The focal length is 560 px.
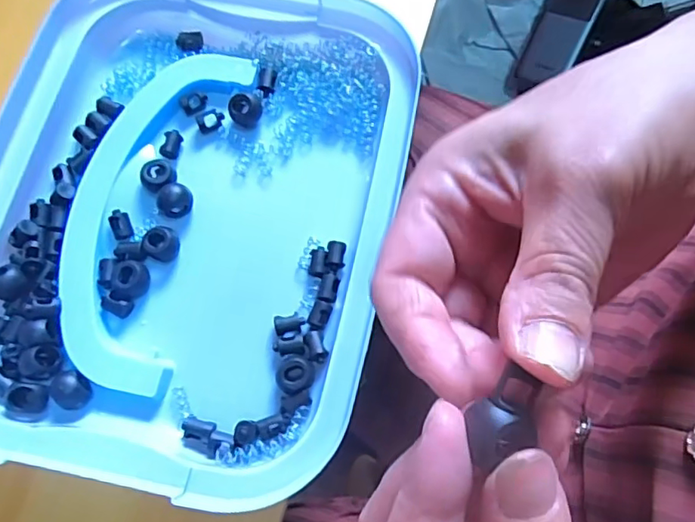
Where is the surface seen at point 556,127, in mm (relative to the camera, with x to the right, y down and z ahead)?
(56, -36, 152)

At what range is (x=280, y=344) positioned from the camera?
0.889ft

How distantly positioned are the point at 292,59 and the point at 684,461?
0.269 m

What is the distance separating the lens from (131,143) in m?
0.311

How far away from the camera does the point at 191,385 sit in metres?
0.275

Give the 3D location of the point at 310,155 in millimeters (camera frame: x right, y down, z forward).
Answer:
(-20, -57, 308)

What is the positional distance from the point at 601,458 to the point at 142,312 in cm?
23.5

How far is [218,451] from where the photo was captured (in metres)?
0.257

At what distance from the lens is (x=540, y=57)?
0.577 metres

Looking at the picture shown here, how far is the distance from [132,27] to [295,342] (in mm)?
209

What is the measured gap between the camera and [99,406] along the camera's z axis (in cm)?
27.1

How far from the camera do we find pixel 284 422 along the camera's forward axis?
0.260 m

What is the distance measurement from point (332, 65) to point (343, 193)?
0.241ft

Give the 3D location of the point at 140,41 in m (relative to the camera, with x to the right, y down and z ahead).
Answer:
(-0.120, -0.128, 0.332)

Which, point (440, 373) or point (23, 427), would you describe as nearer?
point (440, 373)

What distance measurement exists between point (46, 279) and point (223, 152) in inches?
4.33

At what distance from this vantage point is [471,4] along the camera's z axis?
621 mm

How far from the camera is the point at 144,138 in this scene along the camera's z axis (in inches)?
12.33

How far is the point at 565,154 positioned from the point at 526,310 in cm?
4.2

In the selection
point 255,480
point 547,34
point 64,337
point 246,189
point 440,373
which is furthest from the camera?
point 547,34

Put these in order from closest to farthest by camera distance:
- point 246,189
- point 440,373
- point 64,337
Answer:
1. point 440,373
2. point 64,337
3. point 246,189

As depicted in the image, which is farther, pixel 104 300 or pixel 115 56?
pixel 115 56

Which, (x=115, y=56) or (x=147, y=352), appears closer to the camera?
(x=147, y=352)
